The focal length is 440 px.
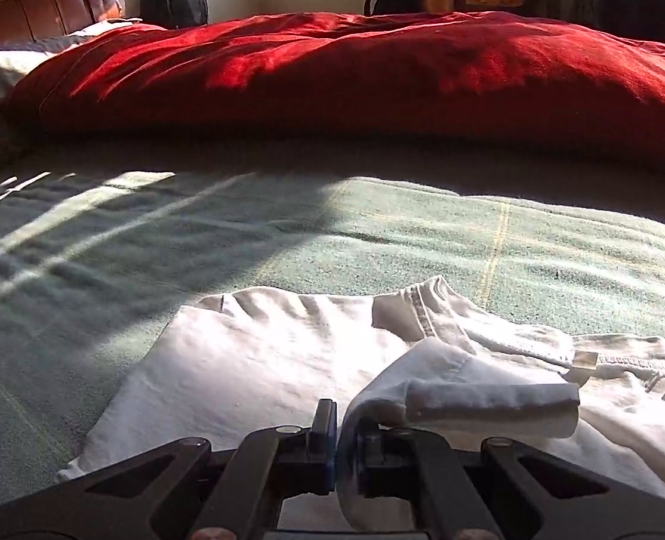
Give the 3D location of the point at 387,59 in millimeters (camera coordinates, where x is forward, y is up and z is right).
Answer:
(495, 255, 64)

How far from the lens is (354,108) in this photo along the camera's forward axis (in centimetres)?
50.6

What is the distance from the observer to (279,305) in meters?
0.288

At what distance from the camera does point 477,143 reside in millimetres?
469

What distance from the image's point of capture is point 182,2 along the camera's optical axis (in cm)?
150.2

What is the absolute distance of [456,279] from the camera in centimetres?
29.8

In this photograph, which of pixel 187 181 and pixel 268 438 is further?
pixel 187 181

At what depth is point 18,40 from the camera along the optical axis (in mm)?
962

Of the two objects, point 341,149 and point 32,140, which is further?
point 32,140

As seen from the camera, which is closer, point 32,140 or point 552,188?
point 552,188

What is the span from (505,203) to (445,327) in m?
0.181

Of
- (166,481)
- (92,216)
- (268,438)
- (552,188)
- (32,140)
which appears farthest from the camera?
(32,140)

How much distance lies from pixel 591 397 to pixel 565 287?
102 mm

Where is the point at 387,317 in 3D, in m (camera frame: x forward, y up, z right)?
(0.273, -0.029, 0.034)

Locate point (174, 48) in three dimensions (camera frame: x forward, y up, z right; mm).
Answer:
(759, 438, -309)

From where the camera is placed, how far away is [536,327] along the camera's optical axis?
0.245m

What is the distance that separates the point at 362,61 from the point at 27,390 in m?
0.491

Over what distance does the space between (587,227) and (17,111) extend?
1162 mm

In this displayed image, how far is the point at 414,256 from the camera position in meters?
0.325

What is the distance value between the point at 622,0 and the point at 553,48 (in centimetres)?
101.5

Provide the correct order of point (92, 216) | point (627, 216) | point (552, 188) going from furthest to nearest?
point (92, 216)
point (552, 188)
point (627, 216)

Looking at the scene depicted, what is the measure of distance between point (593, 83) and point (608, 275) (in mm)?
249

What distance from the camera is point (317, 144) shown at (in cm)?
53.8
